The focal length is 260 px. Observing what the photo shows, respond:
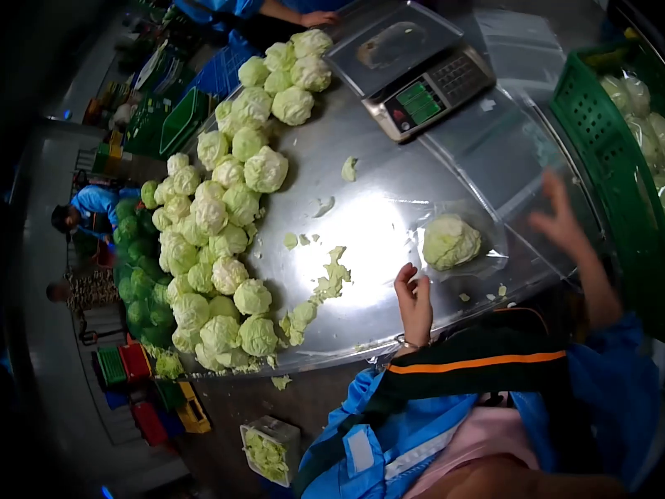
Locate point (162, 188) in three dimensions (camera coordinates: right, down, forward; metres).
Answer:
(-0.869, -0.302, 1.069)

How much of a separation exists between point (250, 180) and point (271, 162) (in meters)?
0.083

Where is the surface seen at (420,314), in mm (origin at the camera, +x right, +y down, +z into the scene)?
(134, 101, 367)

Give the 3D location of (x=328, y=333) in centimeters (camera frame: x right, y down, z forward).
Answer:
(-1.0, 23.9, 69.9)

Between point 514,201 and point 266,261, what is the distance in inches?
29.13

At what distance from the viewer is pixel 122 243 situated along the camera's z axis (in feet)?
3.810

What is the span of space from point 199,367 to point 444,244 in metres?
1.317

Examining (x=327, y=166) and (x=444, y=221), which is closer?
(x=444, y=221)

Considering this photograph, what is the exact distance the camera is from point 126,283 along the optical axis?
3.349 ft

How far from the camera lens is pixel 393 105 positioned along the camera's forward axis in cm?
53.4

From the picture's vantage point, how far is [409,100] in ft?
1.695

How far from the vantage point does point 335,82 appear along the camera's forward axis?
0.713m

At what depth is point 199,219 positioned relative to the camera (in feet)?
2.261

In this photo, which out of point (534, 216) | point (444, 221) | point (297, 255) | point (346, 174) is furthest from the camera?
point (297, 255)

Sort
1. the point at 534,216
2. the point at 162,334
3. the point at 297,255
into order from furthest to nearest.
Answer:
the point at 162,334
the point at 297,255
the point at 534,216

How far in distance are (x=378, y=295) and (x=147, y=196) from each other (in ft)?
4.470

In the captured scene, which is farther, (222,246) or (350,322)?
(222,246)

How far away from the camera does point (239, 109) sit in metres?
0.644

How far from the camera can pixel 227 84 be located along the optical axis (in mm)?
2303

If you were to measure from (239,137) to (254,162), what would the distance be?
0.147 m

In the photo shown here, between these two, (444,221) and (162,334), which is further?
(162,334)

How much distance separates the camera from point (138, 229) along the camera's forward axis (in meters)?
1.192

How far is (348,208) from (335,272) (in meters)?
0.173
